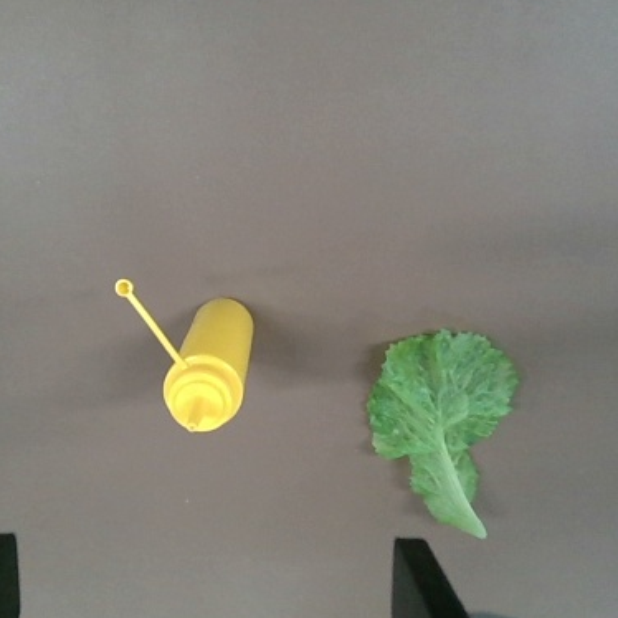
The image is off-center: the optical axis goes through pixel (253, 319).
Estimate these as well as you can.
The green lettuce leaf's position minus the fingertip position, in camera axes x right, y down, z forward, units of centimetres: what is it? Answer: 15.6, -0.4, 32.9
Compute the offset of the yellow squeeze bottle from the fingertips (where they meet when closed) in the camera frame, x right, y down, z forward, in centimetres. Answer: -1.7, -2.0, 19.9
